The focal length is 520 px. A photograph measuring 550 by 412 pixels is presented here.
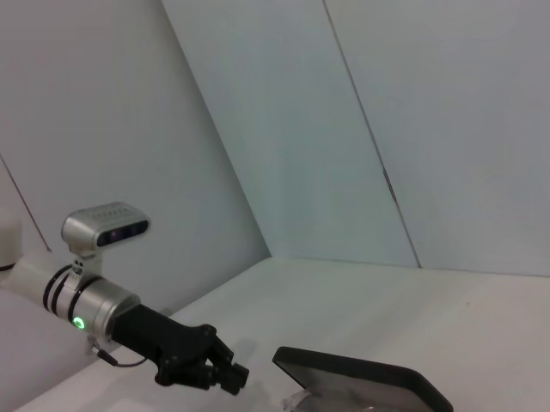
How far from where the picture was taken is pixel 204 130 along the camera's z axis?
40.93 inches

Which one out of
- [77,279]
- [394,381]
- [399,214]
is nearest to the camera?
[394,381]

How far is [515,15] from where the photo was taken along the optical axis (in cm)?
50.2

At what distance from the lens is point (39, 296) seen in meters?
0.544

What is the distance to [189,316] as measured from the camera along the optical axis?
0.914 meters

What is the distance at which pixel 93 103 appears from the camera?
92.5 centimetres

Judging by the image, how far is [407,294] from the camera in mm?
704

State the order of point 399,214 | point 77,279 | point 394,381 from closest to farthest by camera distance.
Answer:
point 394,381
point 77,279
point 399,214

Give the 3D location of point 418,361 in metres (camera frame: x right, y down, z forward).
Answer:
(0.146, 0.164, 0.554)

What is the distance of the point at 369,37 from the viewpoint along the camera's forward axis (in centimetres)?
63.8

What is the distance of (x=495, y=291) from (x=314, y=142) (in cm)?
33.5

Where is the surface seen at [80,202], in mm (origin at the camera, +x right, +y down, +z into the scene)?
(-352, -9, 919)

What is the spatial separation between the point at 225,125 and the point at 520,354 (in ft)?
2.118

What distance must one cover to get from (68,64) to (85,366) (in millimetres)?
521

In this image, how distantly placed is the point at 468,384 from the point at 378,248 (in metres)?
0.334

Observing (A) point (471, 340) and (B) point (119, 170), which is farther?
(B) point (119, 170)

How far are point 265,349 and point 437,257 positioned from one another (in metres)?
0.267

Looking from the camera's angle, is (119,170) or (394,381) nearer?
(394,381)

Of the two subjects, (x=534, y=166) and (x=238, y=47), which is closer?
(x=534, y=166)

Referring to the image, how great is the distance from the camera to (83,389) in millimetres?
780

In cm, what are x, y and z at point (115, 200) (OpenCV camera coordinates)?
(-30.1, -1.3, 95.3)

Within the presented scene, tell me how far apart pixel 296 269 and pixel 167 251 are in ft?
0.846

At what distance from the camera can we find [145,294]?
0.985 meters
